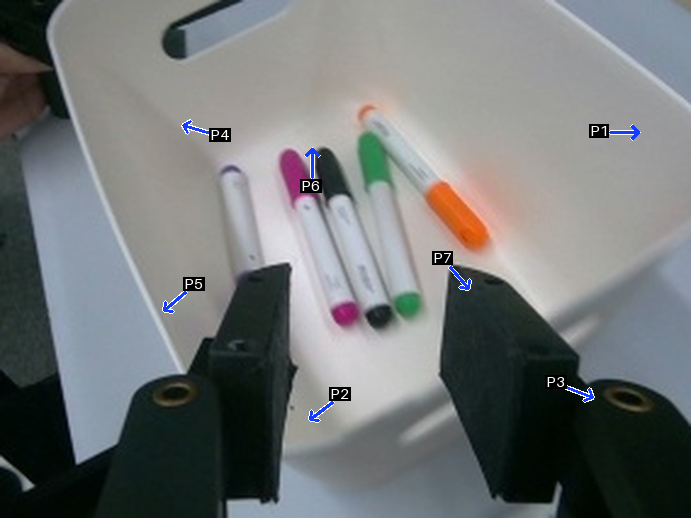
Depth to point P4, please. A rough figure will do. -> 34 centimetres
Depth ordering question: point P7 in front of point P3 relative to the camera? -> no
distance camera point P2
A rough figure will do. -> 27 centimetres
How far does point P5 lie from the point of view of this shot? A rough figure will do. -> 16 centimetres
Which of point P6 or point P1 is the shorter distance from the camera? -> point P1
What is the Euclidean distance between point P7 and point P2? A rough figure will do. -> 20 centimetres
